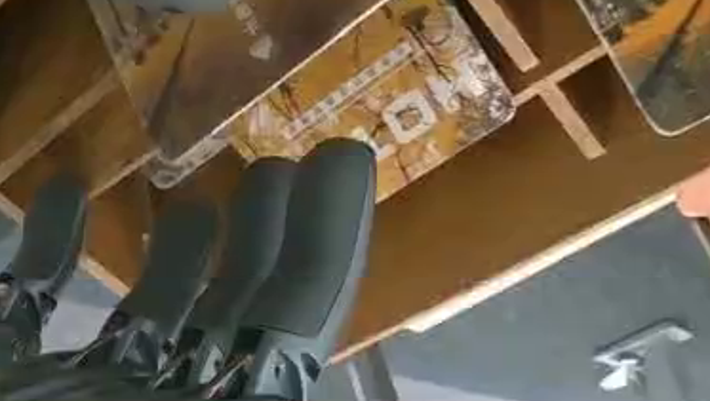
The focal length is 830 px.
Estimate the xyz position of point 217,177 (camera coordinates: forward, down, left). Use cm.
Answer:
(18.9, -0.5, 3.2)

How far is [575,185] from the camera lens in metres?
0.177

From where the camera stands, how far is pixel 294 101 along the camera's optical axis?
0.554 ft

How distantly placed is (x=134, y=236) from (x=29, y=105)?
3.9cm

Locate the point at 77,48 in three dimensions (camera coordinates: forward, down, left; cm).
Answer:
(17.0, -3.3, 5.9)

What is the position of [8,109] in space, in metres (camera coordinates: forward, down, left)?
(0.172, -0.020, 0.076)

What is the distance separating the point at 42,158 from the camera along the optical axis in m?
0.180

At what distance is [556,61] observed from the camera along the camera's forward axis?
0.521ft

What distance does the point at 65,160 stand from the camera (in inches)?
7.06

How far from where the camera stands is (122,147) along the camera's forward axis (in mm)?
175

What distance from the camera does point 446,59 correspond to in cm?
15.9

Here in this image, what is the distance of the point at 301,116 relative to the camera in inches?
6.65

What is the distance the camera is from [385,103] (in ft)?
0.536
